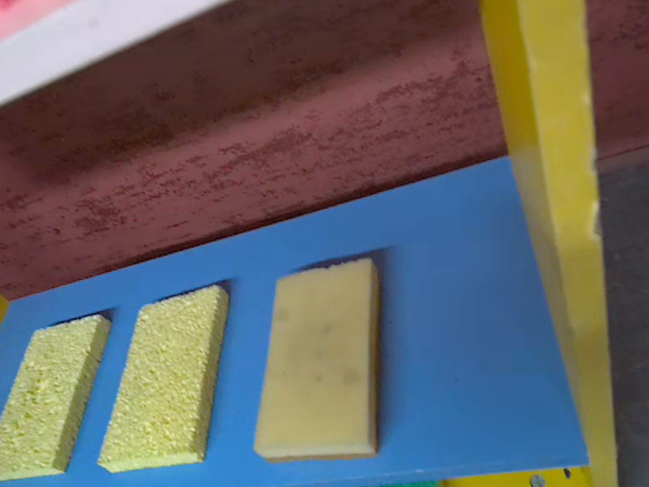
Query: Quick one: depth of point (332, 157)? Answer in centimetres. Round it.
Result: 57 cm
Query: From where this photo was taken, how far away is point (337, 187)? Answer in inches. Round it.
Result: 24 in
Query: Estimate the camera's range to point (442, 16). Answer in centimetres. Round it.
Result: 46 cm
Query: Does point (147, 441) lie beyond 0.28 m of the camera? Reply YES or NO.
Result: YES
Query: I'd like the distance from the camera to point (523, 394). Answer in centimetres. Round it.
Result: 30 cm
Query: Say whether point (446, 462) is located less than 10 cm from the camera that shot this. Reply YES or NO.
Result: NO
